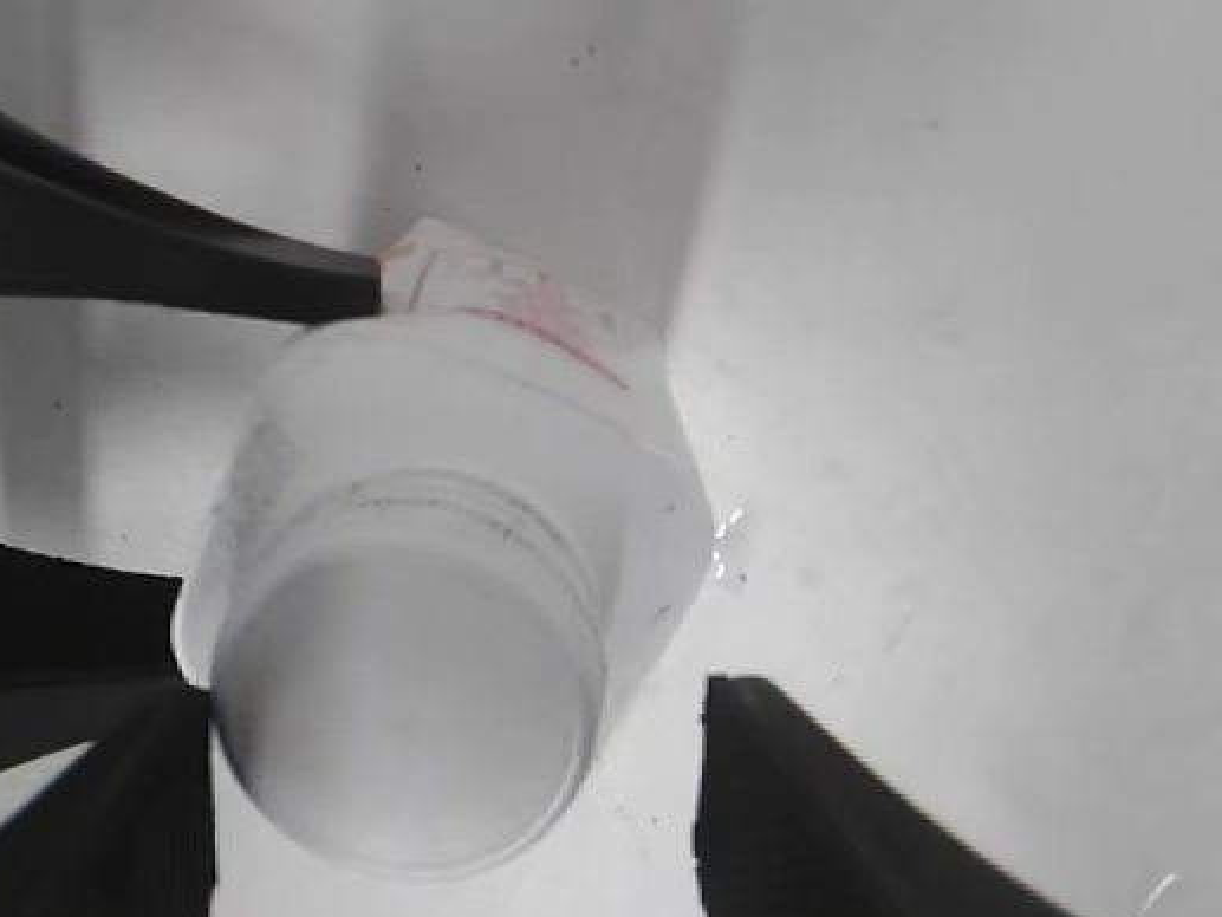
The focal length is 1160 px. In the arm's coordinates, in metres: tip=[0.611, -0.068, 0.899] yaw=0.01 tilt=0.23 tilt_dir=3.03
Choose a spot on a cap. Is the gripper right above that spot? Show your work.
Cap: pixel (405, 712)
Going straight down, the gripper lands at: (460, 767)
Gap right in the image: about -0.003 m
Gap up in the image: about 0.013 m
Image right, in the arm's axes = (cos(yaw), sin(yaw)) = (cos(0.01), sin(0.01)) = (1.000, 0.010)
Image up, in the arm's axes = (-sin(yaw), cos(yaw)) = (-0.010, 1.000)
Move = gap right * image right + gap up * image up = -0.003 * (1.000, 0.010) + 0.013 * (-0.010, 1.000) = (-0.003, 0.013) m
Target = tip + move = (0.611, -0.068) + (-0.003, 0.013) = (0.608, -0.055) m
Length of the move = sqrt((-0.003)^2 + 0.013^2) = 0.013 m
Lined up (within 0.02 m)? 0.013 < 0.02, so yes
